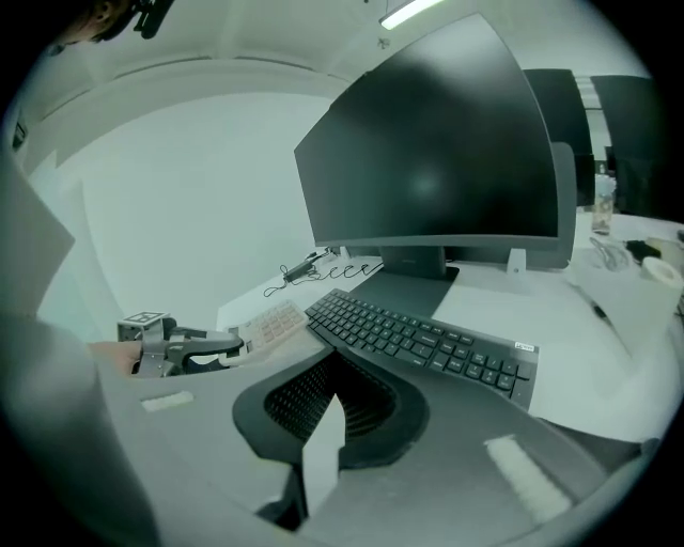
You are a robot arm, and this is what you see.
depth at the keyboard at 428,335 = 0.20 m
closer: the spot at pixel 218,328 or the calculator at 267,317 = the calculator at 267,317
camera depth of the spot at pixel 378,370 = 0.07 m
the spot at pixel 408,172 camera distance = 0.21 m
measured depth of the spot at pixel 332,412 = 0.16 m
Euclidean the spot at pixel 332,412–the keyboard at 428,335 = 0.16 m
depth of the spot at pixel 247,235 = 0.88 m
